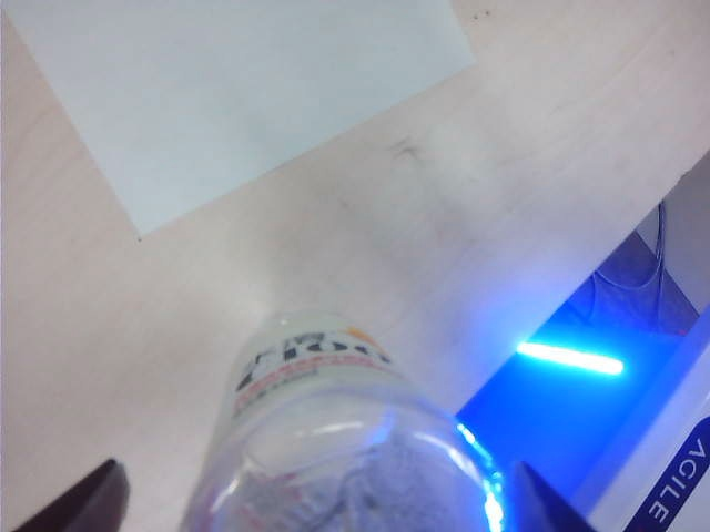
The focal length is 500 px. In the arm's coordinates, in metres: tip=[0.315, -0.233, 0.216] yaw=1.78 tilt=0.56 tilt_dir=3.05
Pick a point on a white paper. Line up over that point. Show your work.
White paper: at (189, 96)
Spot straight below the gripper: (285, 341)
Error right in the image ≈ -0.053 m
Error up in the image ≈ 0.128 m
Image right, in the arm's axes = (cos(yaw), sin(yaw)) = (cos(1.78), sin(1.78)) = (-0.208, 0.978)
Image up, in the arm's axes = (-sin(yaw), cos(yaw)) = (-0.978, -0.208)
Move = error right × image right + error up × image up = -0.053 × (-0.208, 0.978) + 0.128 × (-0.978, -0.208) = (-0.114, -0.078) m
Target = tip + move = (0.315, -0.233) + (-0.114, -0.078) = (0.201, -0.311) m
Length of the move = √((-0.114)² + (-0.078)²) = 0.138 m
Lined up to begin with (within 0.02 m)? 0.138 ≥ 0.02, so no
